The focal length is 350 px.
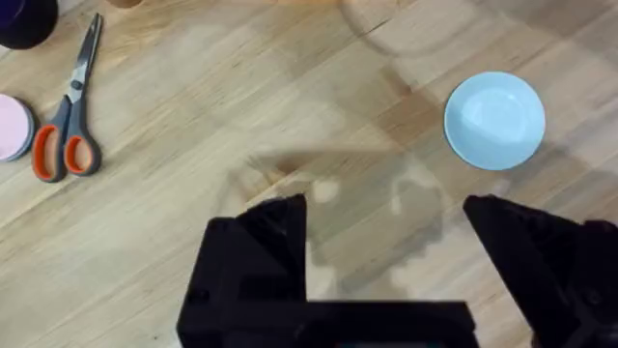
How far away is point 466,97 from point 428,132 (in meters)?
0.060

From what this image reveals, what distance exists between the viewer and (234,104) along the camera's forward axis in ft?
1.393

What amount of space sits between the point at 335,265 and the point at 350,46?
10.28 inches

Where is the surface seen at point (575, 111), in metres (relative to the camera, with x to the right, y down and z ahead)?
(0.316, -0.077, 0.413)

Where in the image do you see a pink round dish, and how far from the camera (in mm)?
(14, 126), 418 mm

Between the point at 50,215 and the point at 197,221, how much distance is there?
0.589 feet

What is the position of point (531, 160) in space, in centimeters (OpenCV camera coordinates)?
(26.5, -1.9, 41.2)

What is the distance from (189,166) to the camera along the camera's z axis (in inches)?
16.65

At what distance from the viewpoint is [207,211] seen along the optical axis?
420 millimetres

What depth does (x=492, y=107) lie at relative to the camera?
41.1cm

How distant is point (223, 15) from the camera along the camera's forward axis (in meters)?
0.429

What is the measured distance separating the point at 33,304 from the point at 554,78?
2.219 ft

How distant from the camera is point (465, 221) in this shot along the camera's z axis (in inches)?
16.19

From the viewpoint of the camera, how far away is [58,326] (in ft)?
1.376

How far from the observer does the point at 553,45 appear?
1.367 feet
